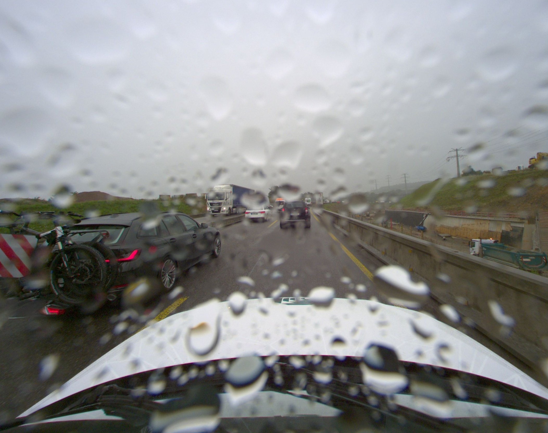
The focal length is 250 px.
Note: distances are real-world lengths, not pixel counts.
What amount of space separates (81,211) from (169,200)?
22.2 m

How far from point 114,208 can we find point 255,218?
19.3m

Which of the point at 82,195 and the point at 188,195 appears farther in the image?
the point at 188,195

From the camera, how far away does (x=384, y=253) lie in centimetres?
599

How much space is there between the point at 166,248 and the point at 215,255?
2787 mm

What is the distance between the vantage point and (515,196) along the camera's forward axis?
4957 cm

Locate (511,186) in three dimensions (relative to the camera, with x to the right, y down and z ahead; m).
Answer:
(55.66, -6.90, 54.88)

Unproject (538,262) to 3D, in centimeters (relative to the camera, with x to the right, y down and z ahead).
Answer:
(2605, 449, 2326)

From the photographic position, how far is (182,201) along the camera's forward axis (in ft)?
155

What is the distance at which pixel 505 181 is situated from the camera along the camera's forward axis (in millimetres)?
59629

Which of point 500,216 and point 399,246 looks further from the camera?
point 500,216

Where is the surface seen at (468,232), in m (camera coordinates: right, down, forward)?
(44.61, 3.63, 55.10)

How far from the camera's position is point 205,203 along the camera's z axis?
5489 cm

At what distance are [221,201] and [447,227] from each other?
6295cm

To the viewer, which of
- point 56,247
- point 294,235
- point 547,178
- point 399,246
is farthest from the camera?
point 547,178

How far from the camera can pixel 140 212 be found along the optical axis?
5.17 meters

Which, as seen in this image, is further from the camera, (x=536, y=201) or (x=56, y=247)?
(x=536, y=201)

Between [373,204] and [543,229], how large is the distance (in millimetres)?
51438

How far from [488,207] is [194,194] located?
224 feet

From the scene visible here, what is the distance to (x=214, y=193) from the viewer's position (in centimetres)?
3240

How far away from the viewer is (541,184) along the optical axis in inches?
1850

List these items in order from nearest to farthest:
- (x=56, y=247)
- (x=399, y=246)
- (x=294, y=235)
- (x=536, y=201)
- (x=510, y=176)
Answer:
(x=56, y=247)
(x=399, y=246)
(x=294, y=235)
(x=536, y=201)
(x=510, y=176)

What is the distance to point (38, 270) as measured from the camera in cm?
317
